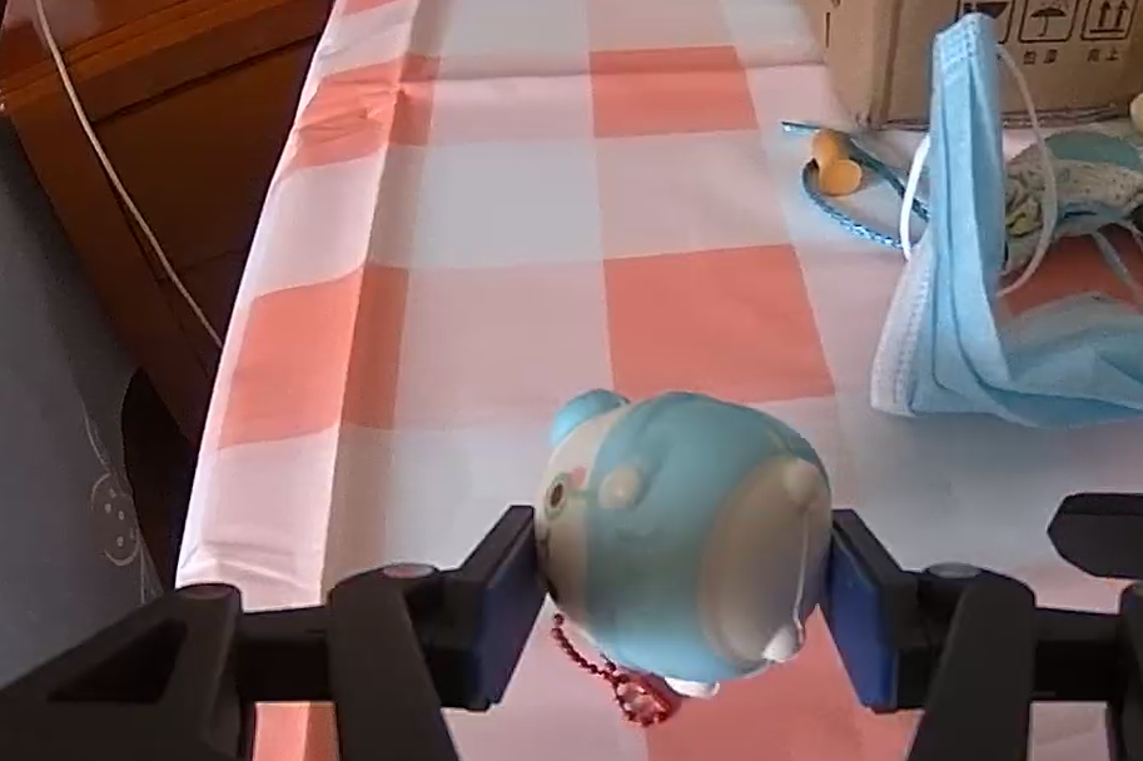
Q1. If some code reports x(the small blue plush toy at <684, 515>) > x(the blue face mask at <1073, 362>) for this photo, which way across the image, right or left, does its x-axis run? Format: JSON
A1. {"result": "left"}

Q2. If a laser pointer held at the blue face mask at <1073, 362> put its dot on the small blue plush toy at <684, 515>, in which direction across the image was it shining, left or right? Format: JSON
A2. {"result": "left"}

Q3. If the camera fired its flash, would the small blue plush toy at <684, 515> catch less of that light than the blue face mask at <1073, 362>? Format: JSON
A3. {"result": "no"}

